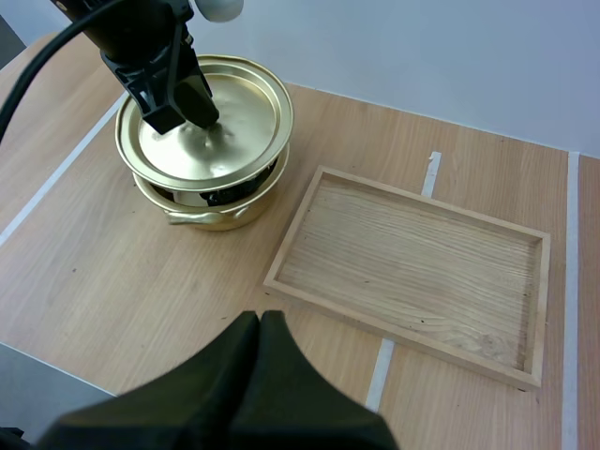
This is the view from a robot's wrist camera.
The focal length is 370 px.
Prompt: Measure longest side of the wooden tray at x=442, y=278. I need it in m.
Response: 0.260 m

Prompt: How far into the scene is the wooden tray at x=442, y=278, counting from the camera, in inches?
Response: 14.7 in

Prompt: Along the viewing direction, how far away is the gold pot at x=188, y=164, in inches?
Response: 13.3 in

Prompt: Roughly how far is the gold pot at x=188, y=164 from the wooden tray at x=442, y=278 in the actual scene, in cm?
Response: 27.6 cm

